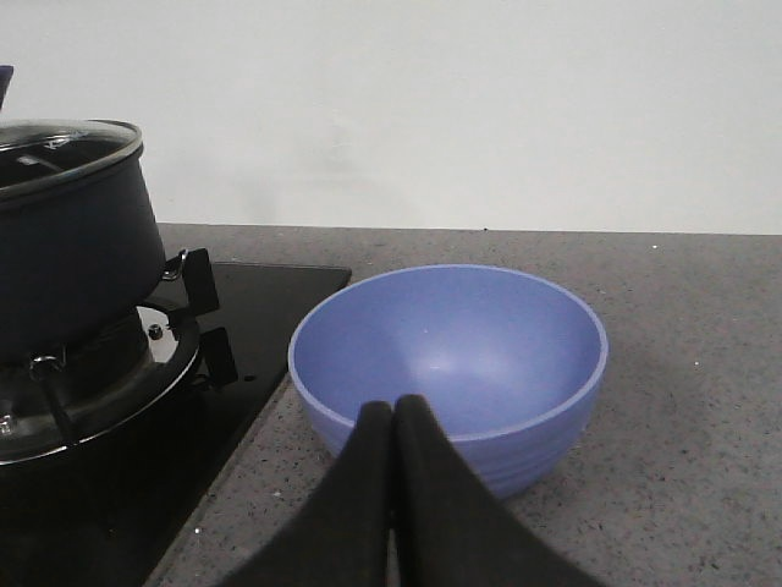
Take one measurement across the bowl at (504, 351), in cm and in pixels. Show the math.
True span ~ 14.3 cm
Edge pixels: (296, 329), (592, 405)
Span in pixels = sqrt((592 - 296)**2 + (405 - 329)**2) = 306 px
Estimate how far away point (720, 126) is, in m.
0.50
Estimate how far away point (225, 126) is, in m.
0.59
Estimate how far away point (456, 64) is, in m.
0.52
